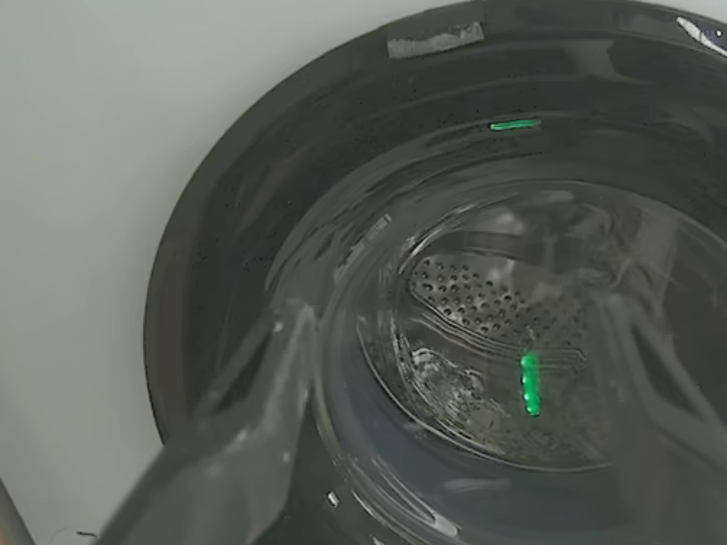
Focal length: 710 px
Of the point at (399, 360) and the point at (259, 6), the one sitting further away is the point at (399, 360).
Between the point at (706, 174) and the point at (502, 443), the one that comes first in depth is the point at (706, 174).
The point at (444, 152) is at a depth of 37.8 centimeters.
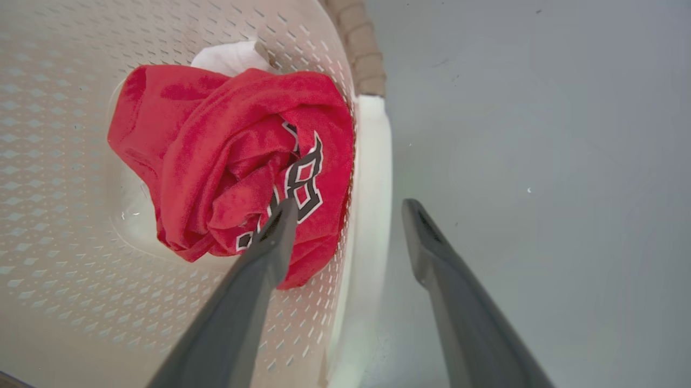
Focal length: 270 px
Of the red garment seen at (226, 145) and the point at (617, 366), the one sitting further away is the point at (617, 366).
The point at (154, 55) is at a depth of 22.8 centimeters.
